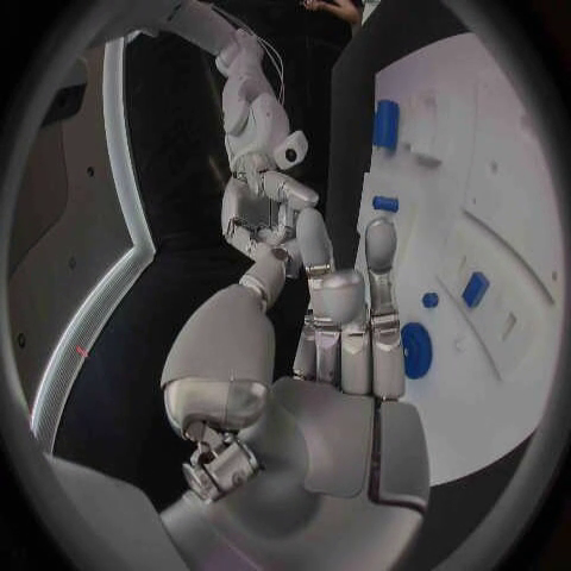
What distance is there between the point at <418, 243> and the point at <419, 314>?
a) 14.9 cm
b) 7.5 cm
c) 3.8 cm
b
Tell me the distance from the viewpoint to the point at <338, 159>.
a) 78.7 cm
b) 128.4 cm
c) 48.2 cm
c
The point at <338, 159> from the point at <397, 132>, distance?
a) 36.5 cm
b) 18.1 cm
a
What's the range from the camera to the point at <421, 220>?
a) 15.4 cm
b) 4.7 cm
c) 8.5 cm
a
